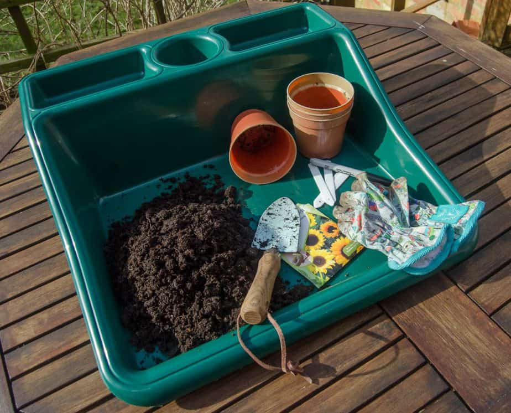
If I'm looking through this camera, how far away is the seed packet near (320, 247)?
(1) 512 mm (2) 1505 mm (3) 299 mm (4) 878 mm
4
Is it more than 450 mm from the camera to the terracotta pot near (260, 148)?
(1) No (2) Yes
2
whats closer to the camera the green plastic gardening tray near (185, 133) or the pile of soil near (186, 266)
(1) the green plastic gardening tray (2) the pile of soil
2
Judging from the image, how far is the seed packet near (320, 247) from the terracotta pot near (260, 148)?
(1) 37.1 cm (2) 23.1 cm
2
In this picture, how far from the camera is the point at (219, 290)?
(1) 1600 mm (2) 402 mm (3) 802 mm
3
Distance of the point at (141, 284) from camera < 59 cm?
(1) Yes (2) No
2
